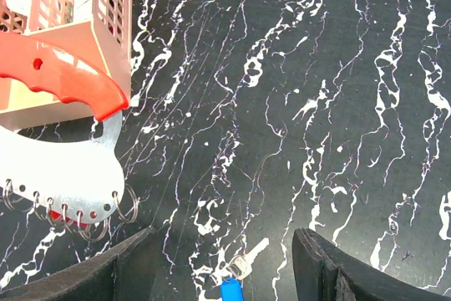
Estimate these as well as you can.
> Suppose the robot wants the red grip dead centre in its view. Should it rotate the camera right or left?
left
> In the camera's view, which way, right or left, should the red grip be pushed to move it toward the gripper?
right
> By the rule that equal-sized things look smaller with distance, which of two equal-sized objects at these positions would seem largest, the blue oblong plastic tag at (230, 289) or the red grip?
the red grip
> With fake shallow focus locked on the nearest part of the scene, which of the blue oblong plastic tag at (230, 289) or the red grip would look softer?
the blue oblong plastic tag
